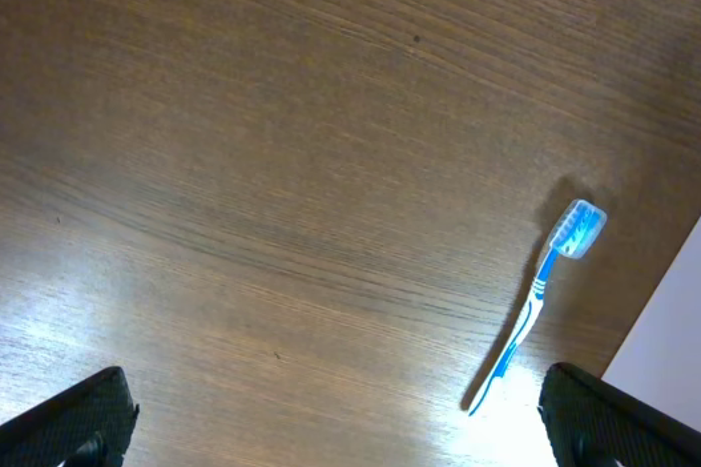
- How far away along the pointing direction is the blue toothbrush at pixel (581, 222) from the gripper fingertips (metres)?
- 0.182 m from the fingertips.
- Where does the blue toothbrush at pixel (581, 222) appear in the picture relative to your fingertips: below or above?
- In the picture, the blue toothbrush at pixel (581, 222) is above the fingertips.
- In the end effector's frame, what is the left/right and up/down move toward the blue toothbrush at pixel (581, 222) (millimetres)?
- Move 155 mm to the right and 41 mm down.
